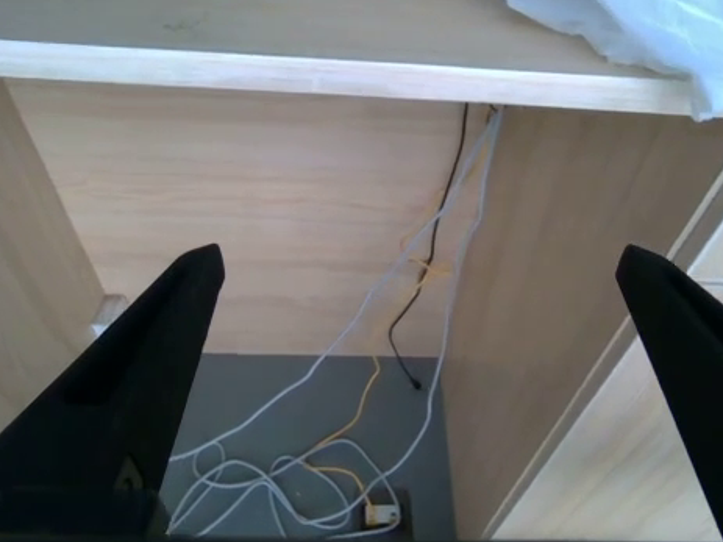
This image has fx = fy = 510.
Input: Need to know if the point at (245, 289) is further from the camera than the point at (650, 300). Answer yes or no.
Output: Yes
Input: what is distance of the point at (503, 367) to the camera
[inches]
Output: 32.3in
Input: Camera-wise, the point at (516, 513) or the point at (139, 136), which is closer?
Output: The point at (516, 513)
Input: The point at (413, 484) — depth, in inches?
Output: 45.6in
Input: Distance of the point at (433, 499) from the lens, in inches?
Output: 45.0in
